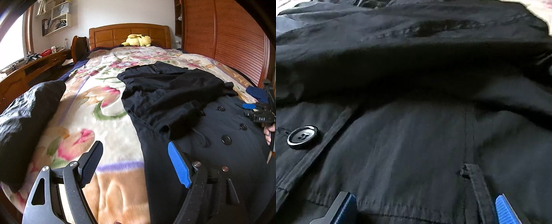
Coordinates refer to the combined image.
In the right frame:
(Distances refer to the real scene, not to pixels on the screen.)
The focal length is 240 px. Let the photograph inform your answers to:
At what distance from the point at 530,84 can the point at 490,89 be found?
3.5cm

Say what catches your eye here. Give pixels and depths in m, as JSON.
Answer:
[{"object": "coat", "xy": [412, 110], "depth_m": 0.182}]

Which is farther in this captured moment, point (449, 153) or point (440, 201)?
point (449, 153)

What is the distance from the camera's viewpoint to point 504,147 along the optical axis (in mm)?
150

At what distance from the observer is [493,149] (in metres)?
0.15

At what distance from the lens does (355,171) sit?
136mm

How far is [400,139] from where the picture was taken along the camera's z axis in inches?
6.15

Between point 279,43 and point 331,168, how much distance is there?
173 millimetres

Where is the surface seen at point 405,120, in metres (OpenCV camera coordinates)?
(-0.006, 0.006, 0.173)

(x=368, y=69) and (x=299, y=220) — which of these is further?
(x=368, y=69)

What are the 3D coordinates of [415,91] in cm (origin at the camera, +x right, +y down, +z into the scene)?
(0.1, -1.7, 20.2)

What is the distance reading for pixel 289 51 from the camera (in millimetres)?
203

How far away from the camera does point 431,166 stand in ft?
0.45

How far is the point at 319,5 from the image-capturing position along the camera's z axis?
0.37 meters

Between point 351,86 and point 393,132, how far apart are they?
61mm

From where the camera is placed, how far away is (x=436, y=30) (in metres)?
0.22

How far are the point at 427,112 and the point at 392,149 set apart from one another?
0.148 ft

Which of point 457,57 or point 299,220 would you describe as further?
point 457,57
